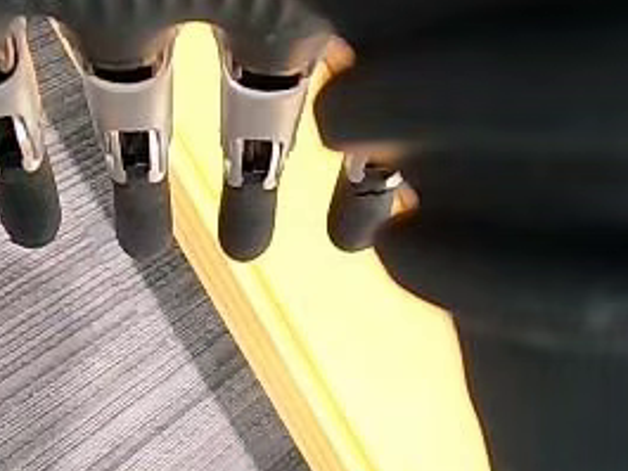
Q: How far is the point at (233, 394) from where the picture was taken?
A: about 62 cm
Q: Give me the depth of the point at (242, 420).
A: about 62 cm
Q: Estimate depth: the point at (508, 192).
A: about 6 cm
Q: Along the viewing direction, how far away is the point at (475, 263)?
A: about 6 cm
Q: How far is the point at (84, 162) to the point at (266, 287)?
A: about 23 cm
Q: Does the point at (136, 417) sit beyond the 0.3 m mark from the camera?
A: yes
